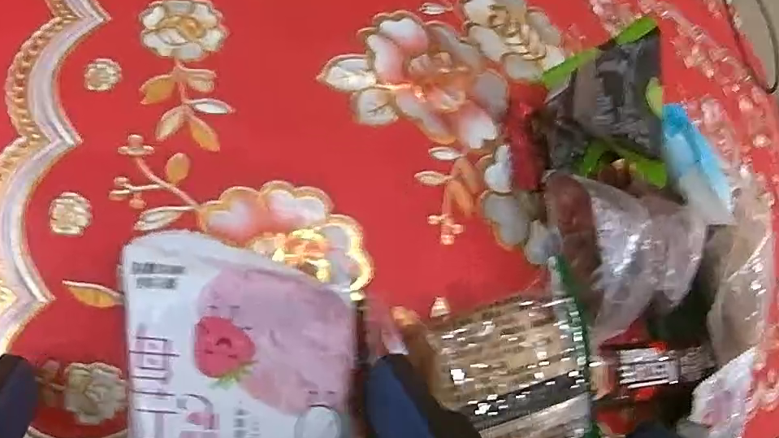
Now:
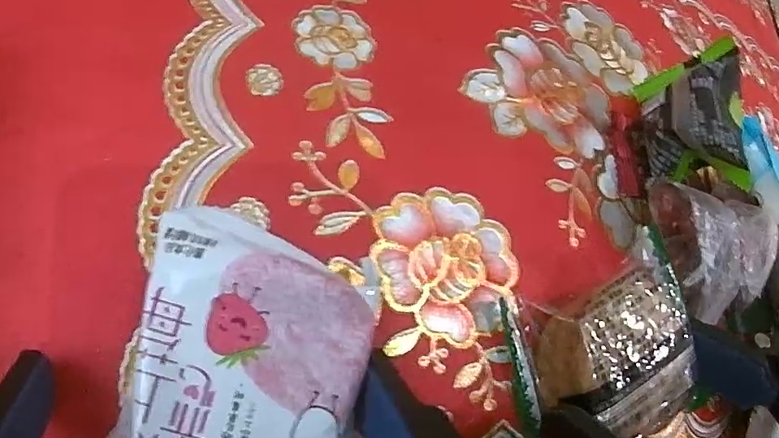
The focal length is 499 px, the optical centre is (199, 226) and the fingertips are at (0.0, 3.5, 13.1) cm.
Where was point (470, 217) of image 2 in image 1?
[314, 211]
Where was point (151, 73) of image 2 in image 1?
out of view
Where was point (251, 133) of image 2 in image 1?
[81, 128]
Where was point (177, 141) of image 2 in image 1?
[11, 139]
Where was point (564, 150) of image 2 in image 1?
[442, 140]
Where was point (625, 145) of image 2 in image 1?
[523, 134]
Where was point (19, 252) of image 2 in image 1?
out of view
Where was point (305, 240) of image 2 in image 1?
[123, 235]
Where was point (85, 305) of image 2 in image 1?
out of view
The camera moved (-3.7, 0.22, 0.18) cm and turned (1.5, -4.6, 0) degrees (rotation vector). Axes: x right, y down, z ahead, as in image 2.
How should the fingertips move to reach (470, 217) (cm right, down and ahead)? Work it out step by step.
In image 1: (314, 211)
Lens distortion: too large to triangulate
Depth ≈ 13.2 cm
Right of the camera ≈ 8.0 cm
Down from the camera ≈ -0.3 cm
Offset = (right, down, depth) − fingertips = (8.0, -0.3, 13.2) − (0.0, 3.5, 13.1) = (8.0, -3.8, 0.1) cm
Is that point where the fingertips would close? no
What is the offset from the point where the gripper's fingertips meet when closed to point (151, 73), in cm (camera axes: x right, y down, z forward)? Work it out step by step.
In image 1: out of view, so can't triangulate
Depth ≈ 14.5 cm
Right of the camera ≈ -1.5 cm
Down from the camera ≈ -4.6 cm
Offset = (right, down, depth) − fingertips = (-1.5, -4.6, 14.5) − (0.0, 3.5, 13.1) = (-1.5, -8.1, 1.4) cm
Is that point where the fingertips would close? no
